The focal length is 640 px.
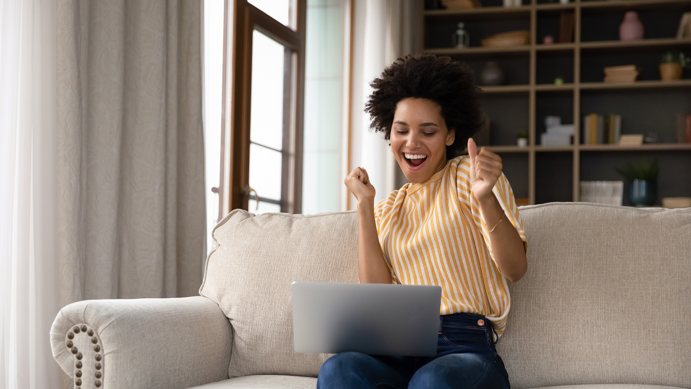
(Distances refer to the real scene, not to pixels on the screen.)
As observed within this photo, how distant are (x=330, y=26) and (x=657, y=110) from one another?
2.37m

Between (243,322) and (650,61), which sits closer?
(243,322)

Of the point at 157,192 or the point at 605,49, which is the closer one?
the point at 157,192

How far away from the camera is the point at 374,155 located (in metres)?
3.89

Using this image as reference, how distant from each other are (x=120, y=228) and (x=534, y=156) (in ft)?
9.94

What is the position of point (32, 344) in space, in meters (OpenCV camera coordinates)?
(-0.90, 0.43, 1.85)

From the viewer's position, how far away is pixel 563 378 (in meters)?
1.52

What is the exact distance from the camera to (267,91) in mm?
3262

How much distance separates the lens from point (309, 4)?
3.73 m

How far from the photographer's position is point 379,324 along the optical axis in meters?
1.24

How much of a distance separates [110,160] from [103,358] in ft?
2.95

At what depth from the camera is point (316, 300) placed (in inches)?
48.6

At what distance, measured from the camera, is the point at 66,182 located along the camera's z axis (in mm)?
1915

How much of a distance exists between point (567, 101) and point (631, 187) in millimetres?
761

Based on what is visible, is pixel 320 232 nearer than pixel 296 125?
Yes

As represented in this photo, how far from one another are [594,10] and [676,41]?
57 cm

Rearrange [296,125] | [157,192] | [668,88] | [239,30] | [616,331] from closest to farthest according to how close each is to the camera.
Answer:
1. [616,331]
2. [157,192]
3. [239,30]
4. [296,125]
5. [668,88]

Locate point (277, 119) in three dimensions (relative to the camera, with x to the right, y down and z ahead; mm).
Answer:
(-358, -392, 3373)

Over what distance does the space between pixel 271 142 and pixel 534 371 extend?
207 cm

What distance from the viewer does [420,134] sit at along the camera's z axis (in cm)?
163

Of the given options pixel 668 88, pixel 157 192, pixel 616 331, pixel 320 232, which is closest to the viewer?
pixel 616 331

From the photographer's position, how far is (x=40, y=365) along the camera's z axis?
185 cm

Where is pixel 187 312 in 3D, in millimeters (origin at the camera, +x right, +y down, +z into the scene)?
(-395, 295, 1604)
